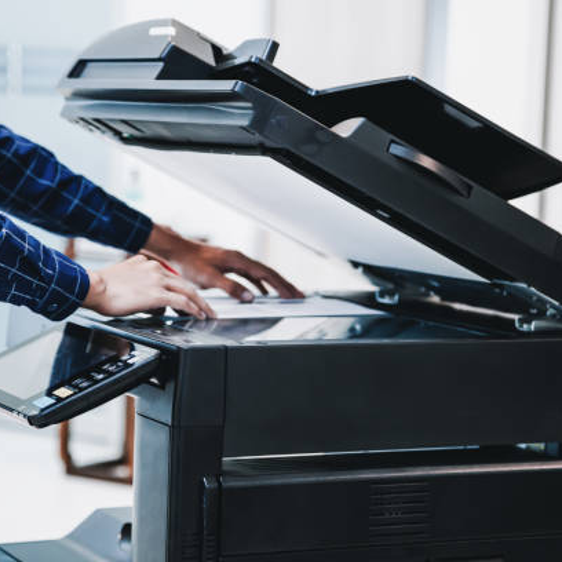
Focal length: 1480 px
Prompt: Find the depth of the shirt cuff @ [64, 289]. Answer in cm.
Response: 146.8

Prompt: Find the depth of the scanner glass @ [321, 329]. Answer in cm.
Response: 148.2

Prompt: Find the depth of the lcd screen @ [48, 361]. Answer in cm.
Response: 148.4

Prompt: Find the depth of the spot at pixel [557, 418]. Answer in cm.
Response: 147.2

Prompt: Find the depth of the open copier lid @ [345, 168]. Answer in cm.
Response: 134.7

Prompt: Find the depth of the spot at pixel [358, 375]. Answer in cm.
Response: 139.9

